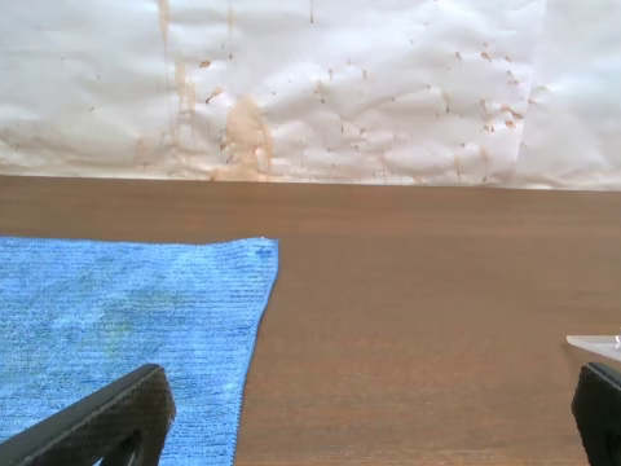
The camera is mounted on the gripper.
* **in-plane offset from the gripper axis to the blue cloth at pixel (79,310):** Left by 255 millimeters, down by 141 millimeters.
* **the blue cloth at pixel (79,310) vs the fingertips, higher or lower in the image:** Higher.
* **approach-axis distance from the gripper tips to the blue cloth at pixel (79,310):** 201 millimeters.
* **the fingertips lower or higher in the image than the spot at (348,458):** Higher.
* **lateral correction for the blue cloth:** Left.
